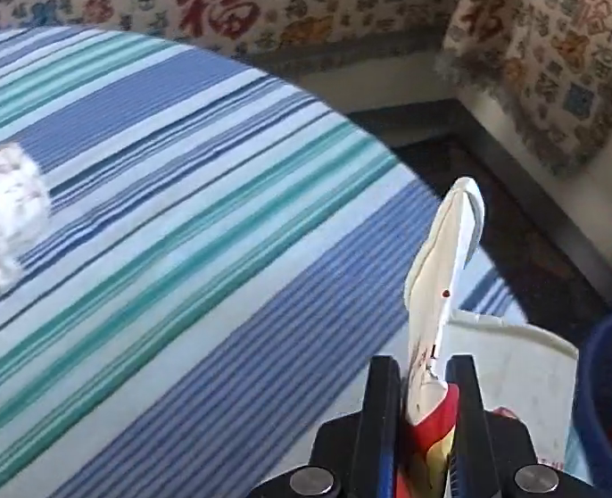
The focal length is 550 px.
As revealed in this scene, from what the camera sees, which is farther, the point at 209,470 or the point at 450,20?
the point at 450,20

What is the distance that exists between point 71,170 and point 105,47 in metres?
0.142

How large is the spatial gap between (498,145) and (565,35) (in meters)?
0.325

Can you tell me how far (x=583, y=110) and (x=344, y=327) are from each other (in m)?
0.628

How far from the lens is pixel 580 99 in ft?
2.231

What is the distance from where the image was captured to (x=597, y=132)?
0.693 meters

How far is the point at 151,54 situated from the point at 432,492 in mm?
358

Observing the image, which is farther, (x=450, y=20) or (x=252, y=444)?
(x=450, y=20)

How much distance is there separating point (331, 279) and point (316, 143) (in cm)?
10.2

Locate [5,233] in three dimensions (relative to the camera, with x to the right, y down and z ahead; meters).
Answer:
(-0.135, -0.006, 0.219)

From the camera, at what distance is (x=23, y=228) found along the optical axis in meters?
0.227

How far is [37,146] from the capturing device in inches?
11.40

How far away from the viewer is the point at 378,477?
0.078 metres

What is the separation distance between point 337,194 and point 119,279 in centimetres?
12.1

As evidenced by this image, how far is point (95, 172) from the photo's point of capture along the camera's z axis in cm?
28.0

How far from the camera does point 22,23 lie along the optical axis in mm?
569

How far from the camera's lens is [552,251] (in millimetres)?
887

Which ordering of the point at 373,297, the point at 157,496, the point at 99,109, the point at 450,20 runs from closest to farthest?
the point at 157,496 → the point at 373,297 → the point at 99,109 → the point at 450,20

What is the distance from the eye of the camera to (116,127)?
30.8 cm

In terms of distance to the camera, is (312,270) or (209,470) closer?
(209,470)

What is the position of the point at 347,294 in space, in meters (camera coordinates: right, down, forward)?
(0.018, 0.020, 0.244)

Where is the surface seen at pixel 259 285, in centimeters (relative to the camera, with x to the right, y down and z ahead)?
(-2.1, 1.6, 24.3)

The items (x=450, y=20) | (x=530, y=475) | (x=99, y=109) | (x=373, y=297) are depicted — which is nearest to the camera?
(x=530, y=475)
